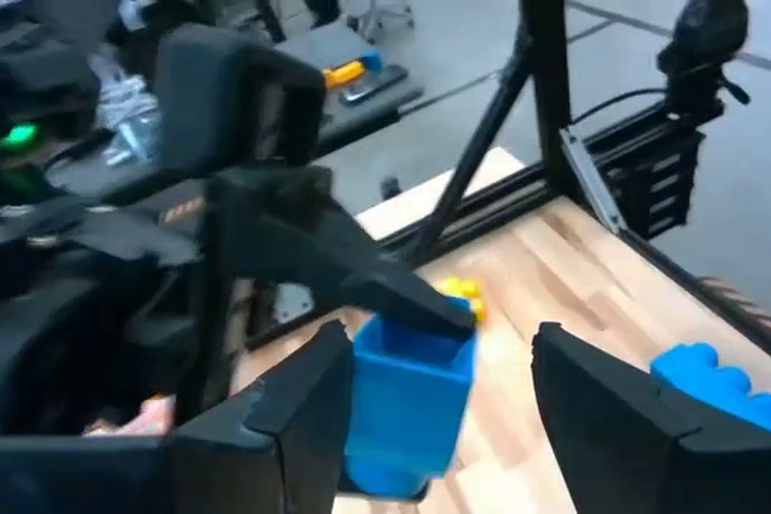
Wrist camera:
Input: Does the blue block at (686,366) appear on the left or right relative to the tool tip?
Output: right
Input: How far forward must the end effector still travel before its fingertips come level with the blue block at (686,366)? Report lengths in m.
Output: roughly 0.267 metres
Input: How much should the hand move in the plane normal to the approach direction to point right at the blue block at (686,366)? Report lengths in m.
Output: right: 0.249 metres, then down: 0.179 metres
